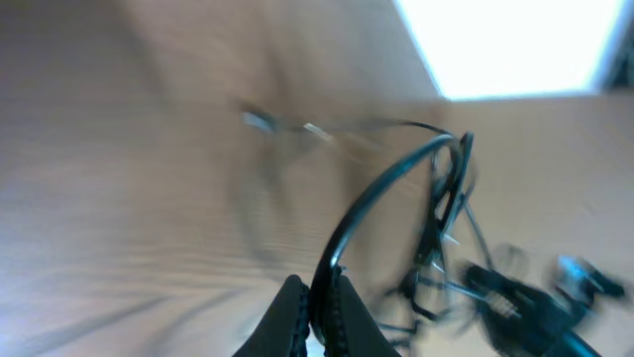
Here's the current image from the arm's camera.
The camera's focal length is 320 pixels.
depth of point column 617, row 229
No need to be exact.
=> Around 72 centimeters
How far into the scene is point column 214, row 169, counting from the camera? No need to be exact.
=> Around 28 centimeters
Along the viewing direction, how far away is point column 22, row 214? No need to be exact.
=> Around 17 centimeters
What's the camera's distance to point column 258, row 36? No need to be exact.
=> Around 31 centimeters
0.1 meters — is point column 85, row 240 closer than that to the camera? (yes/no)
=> No
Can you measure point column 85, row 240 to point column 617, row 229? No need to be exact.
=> Around 98 centimeters
